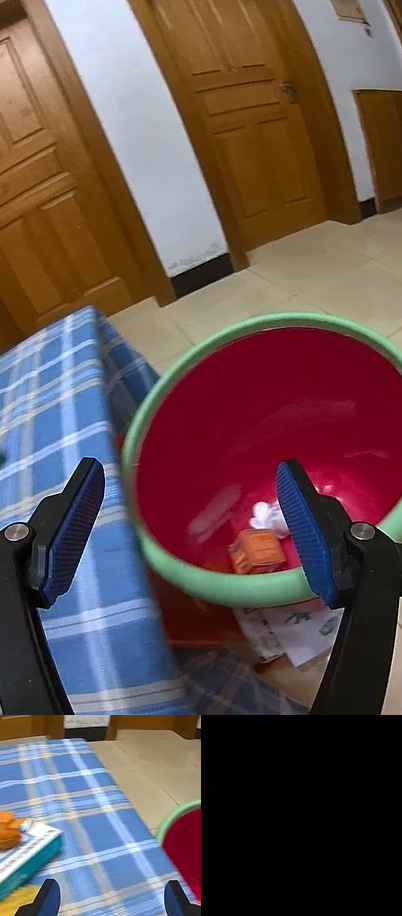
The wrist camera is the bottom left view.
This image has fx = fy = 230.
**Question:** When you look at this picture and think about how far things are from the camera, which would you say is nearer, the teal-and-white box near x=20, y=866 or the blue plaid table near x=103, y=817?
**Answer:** teal-and-white box

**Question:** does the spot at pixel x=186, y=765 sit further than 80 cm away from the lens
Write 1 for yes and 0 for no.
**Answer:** 1

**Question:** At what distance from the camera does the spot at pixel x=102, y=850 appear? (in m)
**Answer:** 0.24

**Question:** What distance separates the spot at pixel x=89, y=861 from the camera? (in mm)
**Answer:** 226

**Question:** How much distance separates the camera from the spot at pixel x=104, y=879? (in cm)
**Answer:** 21

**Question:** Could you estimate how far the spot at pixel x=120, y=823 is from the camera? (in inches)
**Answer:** 11

